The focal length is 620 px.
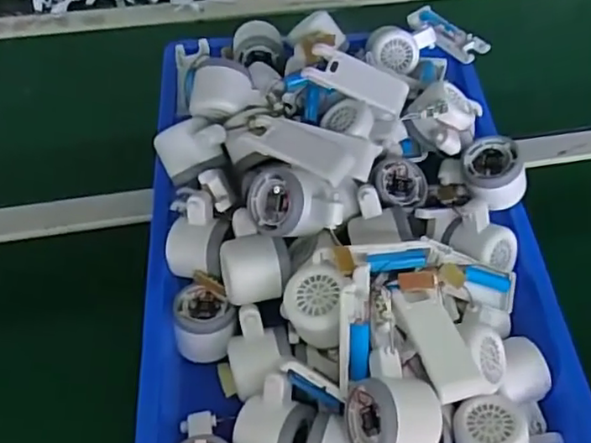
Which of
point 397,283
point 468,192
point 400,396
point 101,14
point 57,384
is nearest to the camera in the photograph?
point 400,396

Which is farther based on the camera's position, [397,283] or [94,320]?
[94,320]

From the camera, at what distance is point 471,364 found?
0.476m

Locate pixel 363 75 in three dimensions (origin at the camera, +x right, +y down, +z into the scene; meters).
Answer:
(0.067, -0.143, 0.601)

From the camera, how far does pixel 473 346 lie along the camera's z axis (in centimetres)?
48.5

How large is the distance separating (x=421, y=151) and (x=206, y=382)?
315 millimetres

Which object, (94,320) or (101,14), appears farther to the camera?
(101,14)

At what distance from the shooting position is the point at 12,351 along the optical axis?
2.355 feet

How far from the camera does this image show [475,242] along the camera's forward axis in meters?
0.573

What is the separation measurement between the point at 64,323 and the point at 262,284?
343 millimetres

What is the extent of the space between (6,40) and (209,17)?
27.4 cm

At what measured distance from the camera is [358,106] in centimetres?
59.8

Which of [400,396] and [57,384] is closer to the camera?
[400,396]

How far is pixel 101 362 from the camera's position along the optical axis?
785mm

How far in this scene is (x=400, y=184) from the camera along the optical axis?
0.599m

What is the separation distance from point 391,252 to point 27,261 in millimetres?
440

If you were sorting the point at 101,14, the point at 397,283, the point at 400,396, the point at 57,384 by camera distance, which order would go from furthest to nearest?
the point at 101,14 > the point at 57,384 > the point at 397,283 > the point at 400,396

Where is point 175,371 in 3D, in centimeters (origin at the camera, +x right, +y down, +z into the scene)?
(-10.8, 13.5, 56.1)

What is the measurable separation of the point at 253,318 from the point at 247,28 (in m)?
0.360

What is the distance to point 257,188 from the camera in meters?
0.540

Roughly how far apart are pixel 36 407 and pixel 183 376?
272 mm

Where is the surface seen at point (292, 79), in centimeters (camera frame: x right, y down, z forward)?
(-0.3, -15.0, 65.0)

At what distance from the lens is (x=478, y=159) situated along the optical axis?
1.959ft
